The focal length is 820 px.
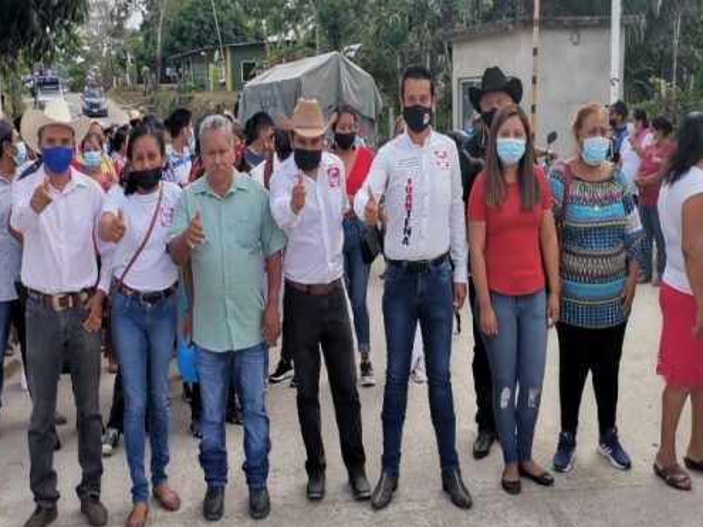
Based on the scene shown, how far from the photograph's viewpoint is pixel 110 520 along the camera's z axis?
408cm

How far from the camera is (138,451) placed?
4.03 meters

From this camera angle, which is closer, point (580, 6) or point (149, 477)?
point (149, 477)

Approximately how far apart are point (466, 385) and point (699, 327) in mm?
2161

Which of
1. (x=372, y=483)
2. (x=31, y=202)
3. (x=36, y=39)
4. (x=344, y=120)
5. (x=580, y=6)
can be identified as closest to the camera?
(x=31, y=202)

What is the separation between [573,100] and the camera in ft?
46.6

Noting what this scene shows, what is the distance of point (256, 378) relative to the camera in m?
4.01

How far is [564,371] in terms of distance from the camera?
14.9 feet

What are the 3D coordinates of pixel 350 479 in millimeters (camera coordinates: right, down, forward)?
(-8, 1146, 4343)

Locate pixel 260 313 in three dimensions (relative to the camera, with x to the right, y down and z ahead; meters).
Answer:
(-0.45, 0.24, 4.01)

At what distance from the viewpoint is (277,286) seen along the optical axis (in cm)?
401

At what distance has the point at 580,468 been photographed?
4.53m

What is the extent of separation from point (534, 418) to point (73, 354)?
237cm

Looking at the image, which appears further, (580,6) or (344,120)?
(580,6)

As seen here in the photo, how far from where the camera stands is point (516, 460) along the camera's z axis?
4.31 m

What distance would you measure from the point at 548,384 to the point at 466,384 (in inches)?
23.3

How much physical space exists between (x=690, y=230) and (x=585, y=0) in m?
14.6

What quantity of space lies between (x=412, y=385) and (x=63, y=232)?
2.94 m

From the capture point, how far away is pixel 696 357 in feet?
13.9

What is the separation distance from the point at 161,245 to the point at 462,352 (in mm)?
3467

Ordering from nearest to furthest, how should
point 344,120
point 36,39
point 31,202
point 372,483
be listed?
1. point 31,202
2. point 372,483
3. point 344,120
4. point 36,39

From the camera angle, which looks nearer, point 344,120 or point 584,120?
point 584,120

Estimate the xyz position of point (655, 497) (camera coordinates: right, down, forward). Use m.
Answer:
(1.54, 1.19, 4.16)
